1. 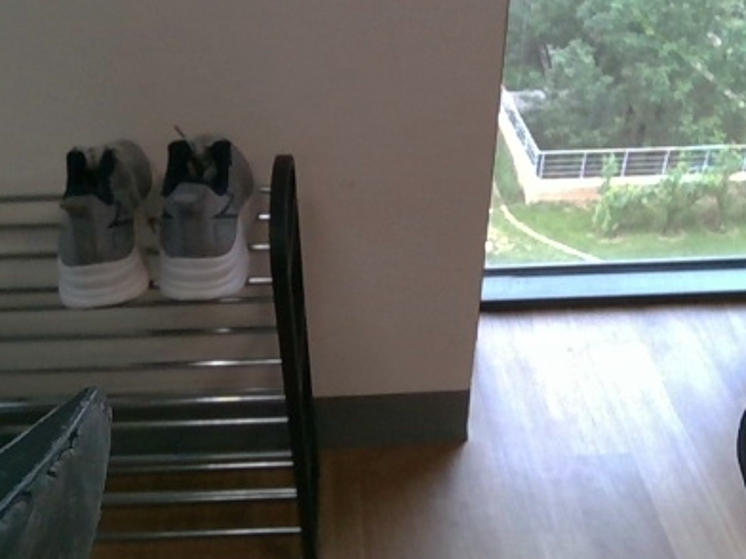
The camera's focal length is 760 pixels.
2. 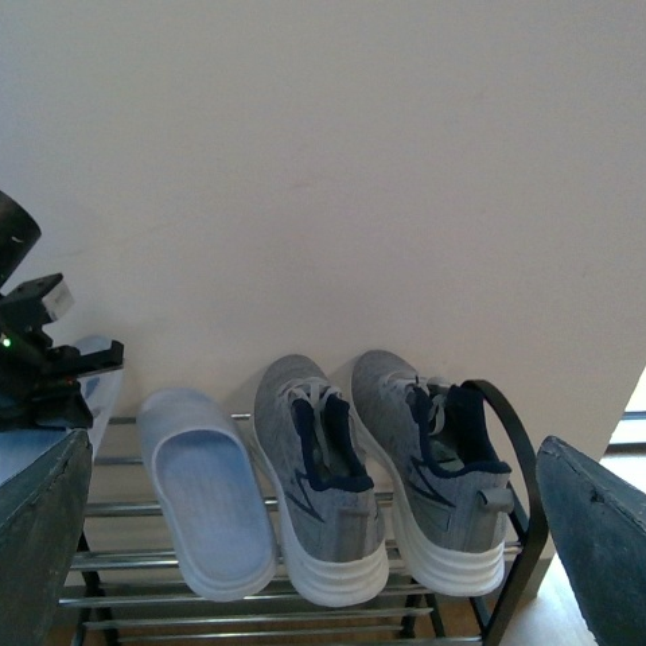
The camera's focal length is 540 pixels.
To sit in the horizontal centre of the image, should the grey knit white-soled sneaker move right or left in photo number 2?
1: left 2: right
1
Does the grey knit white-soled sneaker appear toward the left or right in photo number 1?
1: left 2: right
1
